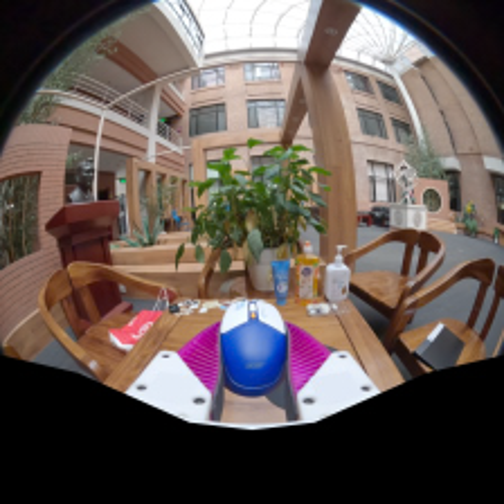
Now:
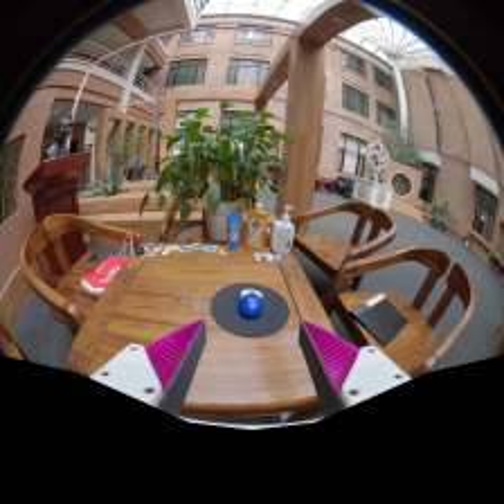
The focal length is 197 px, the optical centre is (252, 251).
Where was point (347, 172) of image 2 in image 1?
[380, 200]
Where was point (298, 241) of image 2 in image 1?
[351, 284]
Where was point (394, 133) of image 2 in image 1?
[415, 148]
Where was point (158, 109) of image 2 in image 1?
[187, 159]
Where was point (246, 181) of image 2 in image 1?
[287, 224]
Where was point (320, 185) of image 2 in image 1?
[359, 219]
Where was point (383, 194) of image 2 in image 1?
[419, 215]
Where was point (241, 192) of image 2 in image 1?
[284, 237]
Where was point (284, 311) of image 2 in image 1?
hidden
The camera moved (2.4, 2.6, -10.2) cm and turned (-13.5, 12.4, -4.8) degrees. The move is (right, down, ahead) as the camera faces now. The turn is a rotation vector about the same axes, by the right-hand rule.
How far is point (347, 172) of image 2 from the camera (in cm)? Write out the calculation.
Match in image 1: (380, 200)
Lens distortion: too large to triangulate
Depth ~ 666.2 cm
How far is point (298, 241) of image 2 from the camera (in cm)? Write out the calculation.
Match in image 1: (351, 284)
Lens distortion: too large to triangulate
Depth ~ 144.1 cm
